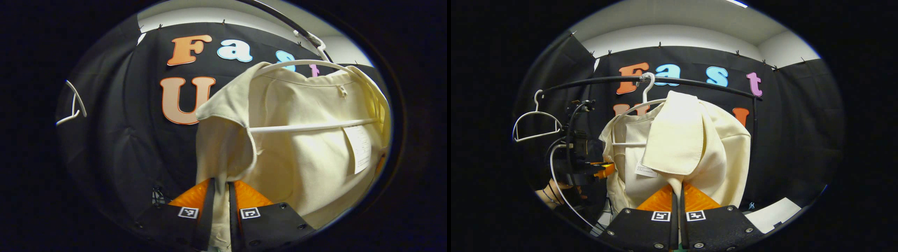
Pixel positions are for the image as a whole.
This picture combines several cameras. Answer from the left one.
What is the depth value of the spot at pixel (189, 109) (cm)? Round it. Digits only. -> 62
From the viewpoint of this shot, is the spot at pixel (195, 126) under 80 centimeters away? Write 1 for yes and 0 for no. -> 1
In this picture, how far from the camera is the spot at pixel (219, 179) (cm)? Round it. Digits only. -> 13
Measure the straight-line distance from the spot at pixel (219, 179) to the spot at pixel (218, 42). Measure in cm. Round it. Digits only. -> 85
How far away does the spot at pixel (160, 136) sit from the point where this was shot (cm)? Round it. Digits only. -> 65
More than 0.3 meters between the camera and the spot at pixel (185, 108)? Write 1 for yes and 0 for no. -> 1
